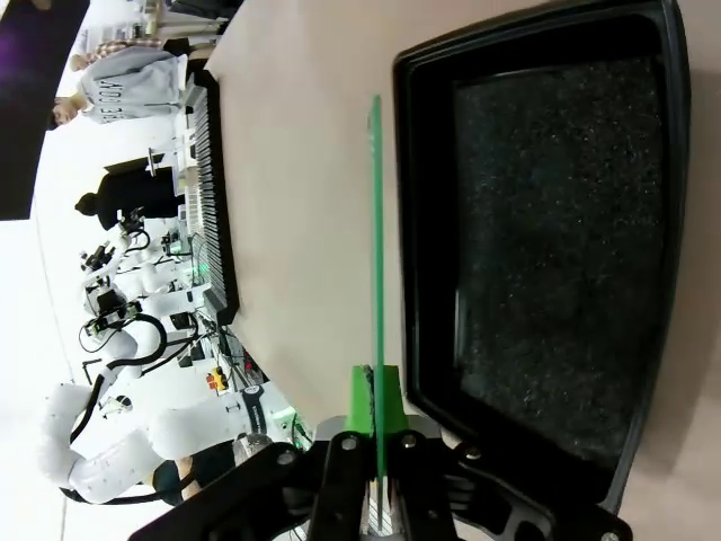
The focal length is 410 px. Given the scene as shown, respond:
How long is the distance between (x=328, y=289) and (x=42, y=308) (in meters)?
5.228

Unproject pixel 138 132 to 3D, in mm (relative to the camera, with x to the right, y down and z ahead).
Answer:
(-2735, -1782, 4176)

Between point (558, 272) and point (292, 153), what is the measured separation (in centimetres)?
30.9

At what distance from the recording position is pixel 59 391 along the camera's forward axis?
31.87 inches

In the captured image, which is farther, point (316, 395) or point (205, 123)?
point (205, 123)

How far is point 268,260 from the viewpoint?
20.53 inches

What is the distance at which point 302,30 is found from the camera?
0.325m

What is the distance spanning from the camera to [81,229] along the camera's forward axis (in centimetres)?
400.2

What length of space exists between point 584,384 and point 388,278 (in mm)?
160

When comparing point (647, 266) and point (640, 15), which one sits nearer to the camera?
point (640, 15)

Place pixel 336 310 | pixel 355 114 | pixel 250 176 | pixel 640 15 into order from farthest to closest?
pixel 250 176 > pixel 336 310 > pixel 355 114 > pixel 640 15

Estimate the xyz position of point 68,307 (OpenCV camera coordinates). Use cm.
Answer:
(-364.2, 34.9, 406.6)

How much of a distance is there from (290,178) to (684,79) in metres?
0.371

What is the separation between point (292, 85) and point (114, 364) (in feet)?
3.030

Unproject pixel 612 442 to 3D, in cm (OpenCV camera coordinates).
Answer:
(9.8, 6.4, 12.9)

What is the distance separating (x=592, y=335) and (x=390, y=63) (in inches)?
7.65

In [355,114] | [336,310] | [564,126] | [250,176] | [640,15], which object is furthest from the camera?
[250,176]

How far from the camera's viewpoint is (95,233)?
13.525ft

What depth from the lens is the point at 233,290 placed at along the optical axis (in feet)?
2.402

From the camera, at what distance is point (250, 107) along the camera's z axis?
49.4 cm

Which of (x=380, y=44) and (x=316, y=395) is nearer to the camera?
(x=380, y=44)

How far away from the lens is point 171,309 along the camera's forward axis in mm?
1816

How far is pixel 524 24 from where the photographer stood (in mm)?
117
